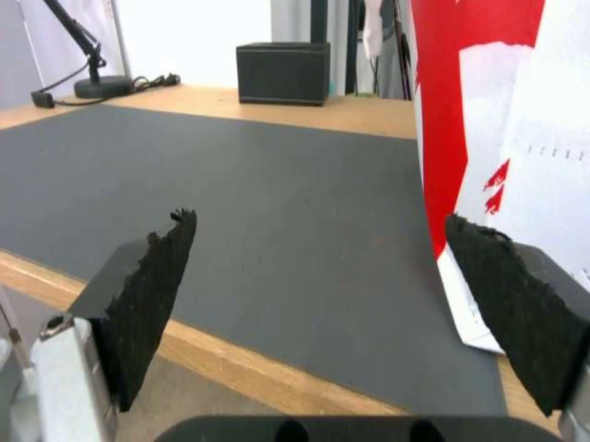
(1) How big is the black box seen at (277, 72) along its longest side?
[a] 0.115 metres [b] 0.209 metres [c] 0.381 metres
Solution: [b]
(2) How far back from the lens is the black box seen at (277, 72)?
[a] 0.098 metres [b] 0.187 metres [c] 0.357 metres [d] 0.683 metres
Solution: [d]
